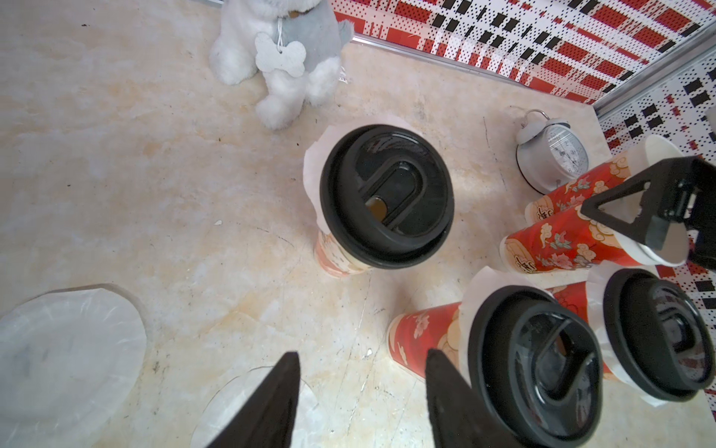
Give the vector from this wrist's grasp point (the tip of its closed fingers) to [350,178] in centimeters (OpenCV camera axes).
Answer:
(-0.6, -7.2, 4.0)

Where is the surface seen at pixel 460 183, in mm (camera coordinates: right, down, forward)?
(162, -58, 415)

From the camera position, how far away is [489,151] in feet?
1.514

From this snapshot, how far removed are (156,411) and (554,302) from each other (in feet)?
1.095

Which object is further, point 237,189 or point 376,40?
point 376,40

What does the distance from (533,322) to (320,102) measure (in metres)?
0.347

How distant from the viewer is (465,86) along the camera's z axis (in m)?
0.499

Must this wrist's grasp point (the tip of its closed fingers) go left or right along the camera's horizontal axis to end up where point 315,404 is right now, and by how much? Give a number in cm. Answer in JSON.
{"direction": "left", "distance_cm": 4.9}

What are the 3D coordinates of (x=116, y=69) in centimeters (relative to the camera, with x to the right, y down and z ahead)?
(-29.8, -17.2, 30.4)

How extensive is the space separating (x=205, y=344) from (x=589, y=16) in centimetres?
79.3

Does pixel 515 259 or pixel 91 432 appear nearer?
pixel 91 432

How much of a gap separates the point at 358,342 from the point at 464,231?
221mm

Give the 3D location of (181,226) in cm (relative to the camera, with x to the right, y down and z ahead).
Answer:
(-19.7, 0.5, 27.4)

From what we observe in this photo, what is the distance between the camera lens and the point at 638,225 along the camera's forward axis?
205mm

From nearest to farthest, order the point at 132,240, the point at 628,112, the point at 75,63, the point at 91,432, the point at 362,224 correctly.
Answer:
the point at 362,224 → the point at 91,432 → the point at 132,240 → the point at 75,63 → the point at 628,112

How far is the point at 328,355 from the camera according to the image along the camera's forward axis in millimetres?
279

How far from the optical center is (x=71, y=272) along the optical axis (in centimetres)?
23.5

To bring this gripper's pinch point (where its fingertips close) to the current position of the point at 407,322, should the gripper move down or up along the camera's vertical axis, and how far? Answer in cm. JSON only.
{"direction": "down", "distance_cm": 4.9}

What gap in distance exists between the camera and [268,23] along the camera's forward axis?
254 millimetres

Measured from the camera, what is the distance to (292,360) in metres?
0.087

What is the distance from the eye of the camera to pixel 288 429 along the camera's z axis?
0.271 feet

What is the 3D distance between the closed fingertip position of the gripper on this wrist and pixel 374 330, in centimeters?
21.9

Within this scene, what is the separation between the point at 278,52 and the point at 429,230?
0.248 m

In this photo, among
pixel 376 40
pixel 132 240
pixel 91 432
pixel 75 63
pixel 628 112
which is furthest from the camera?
pixel 628 112

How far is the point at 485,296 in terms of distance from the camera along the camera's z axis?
0.166 meters

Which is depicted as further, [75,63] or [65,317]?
[75,63]
